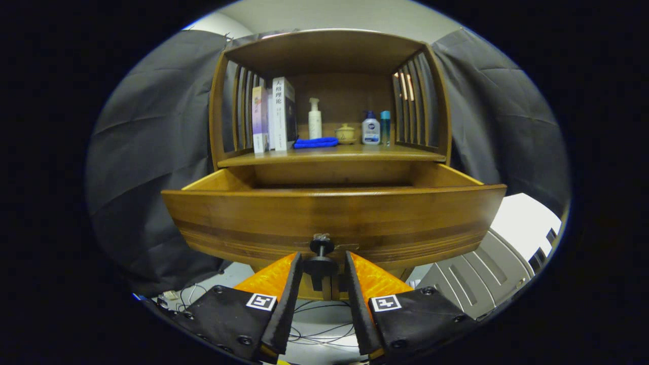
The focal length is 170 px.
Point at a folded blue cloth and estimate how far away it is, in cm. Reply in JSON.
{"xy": [315, 143], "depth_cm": 47.1}
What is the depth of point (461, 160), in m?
0.74
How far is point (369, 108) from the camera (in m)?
0.56
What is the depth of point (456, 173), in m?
0.24
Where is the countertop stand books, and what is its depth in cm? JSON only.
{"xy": [276, 114], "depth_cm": 40.6}
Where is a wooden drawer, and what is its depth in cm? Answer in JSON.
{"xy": [335, 213], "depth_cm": 15.1}
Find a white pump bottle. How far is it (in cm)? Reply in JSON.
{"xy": [315, 119], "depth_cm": 49.9}
